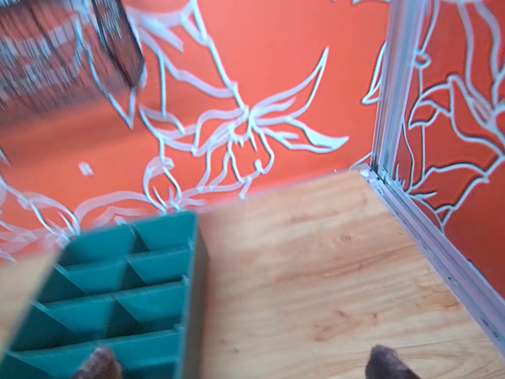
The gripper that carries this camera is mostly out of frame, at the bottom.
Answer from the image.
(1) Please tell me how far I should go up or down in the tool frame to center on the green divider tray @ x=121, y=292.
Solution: down: 195 mm
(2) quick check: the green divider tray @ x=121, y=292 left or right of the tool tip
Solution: left
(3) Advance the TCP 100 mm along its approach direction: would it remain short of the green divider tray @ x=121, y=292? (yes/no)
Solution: yes
